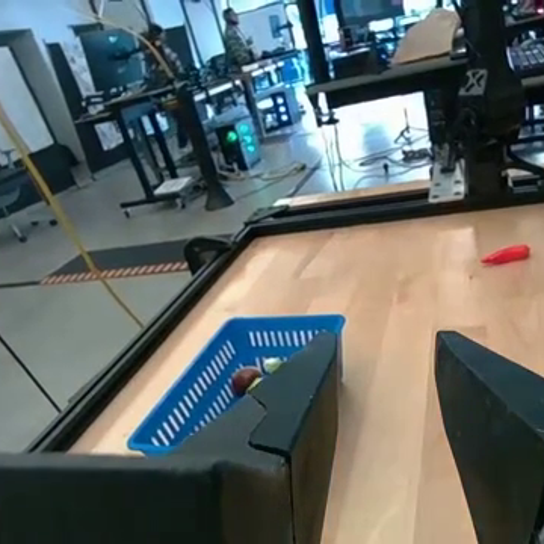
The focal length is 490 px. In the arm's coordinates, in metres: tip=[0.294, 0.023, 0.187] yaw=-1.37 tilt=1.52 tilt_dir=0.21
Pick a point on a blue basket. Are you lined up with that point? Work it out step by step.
Blue basket: pixel (254, 339)
Spot straight below the gripper: below the picture
Gap right in the picture ≈ -0.121 m
Gap up in the picture ≈ 0.284 m
Picture right, in the arm's axes = (cos(yaw), sin(yaw)) = (cos(-1.37), sin(-1.37)) = (0.199, -0.980)
Picture up, in the arm's axes = (-sin(yaw), cos(yaw)) = (0.980, 0.199)
Move = gap right × picture right + gap up × picture up = -0.121 × (0.199, -0.980) + 0.284 × (0.980, 0.199) = (0.254, 0.175) m
New position = tip + move = (0.294, 0.023) + (0.254, 0.175) = (0.548, 0.198) m
Distance to move = √(0.254² + 0.175²) = 0.308 m
Lined up (within 0.02 m)? 0.308 ≥ 0.02, so no
